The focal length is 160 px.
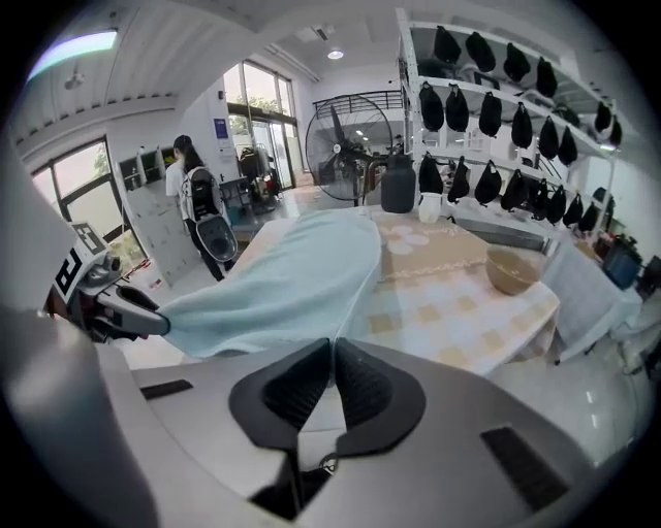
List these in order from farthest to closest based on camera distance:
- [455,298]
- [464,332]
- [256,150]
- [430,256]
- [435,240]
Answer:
[256,150]
[435,240]
[430,256]
[455,298]
[464,332]

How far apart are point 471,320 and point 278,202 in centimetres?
403.9

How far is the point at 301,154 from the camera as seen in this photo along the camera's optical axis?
479.0 cm

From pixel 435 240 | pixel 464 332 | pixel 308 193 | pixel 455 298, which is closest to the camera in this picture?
pixel 464 332

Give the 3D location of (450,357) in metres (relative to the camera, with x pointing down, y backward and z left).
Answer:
(0.109, -0.137, -0.133)

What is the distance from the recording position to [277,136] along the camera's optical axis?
3.89 metres

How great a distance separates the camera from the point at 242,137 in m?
2.84

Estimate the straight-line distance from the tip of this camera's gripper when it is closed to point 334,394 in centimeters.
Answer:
8.9

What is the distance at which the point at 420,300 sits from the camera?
21.4 centimetres

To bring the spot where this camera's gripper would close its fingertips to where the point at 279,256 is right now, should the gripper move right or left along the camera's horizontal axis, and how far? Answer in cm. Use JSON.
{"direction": "left", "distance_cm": 11.5}

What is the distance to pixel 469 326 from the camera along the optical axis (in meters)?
0.16

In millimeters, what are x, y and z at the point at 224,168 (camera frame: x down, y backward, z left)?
(-1926, -2532, 2252)

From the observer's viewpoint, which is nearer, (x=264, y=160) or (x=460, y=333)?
(x=460, y=333)

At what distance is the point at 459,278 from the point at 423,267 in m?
0.07

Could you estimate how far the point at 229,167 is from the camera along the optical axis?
2.65m

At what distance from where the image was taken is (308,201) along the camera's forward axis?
10.099ft

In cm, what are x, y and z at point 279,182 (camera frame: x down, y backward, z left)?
(-225.5, -397.2, 154.1)

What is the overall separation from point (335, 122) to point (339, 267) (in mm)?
1173

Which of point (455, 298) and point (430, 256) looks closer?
point (455, 298)

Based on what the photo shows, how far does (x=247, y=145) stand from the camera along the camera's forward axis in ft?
9.95

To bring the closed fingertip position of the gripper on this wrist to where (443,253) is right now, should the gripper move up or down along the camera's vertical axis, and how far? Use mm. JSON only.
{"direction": "up", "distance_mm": 73}

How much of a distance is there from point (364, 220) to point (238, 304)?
39.8 centimetres

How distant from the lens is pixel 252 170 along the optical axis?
291.5 cm

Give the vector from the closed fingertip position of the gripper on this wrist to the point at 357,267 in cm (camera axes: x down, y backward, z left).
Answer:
(-4.3, -16.2, -4.8)

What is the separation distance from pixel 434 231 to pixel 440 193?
58.9 centimetres

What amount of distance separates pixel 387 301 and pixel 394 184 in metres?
0.45
